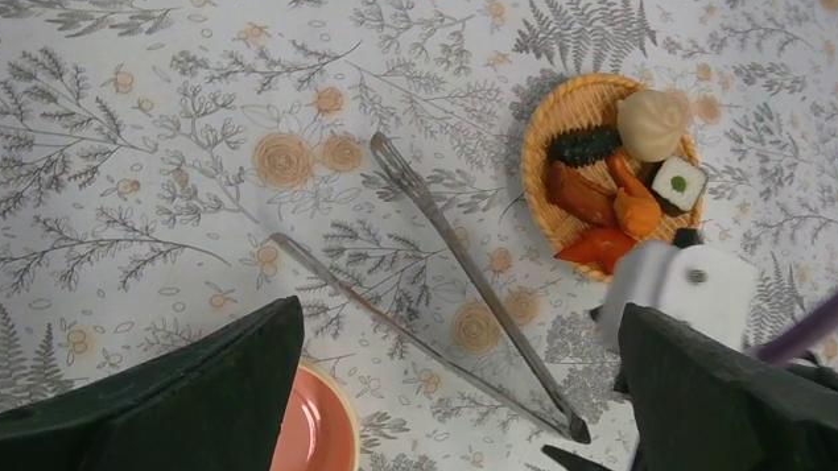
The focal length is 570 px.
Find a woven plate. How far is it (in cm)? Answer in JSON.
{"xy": [580, 104], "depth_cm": 46.8}
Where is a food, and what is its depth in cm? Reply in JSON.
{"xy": [653, 111], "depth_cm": 45.0}
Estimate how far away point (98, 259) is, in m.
0.339
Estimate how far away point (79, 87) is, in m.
0.347
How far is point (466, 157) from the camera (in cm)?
44.1
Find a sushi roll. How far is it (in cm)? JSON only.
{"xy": [681, 180], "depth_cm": 47.5}
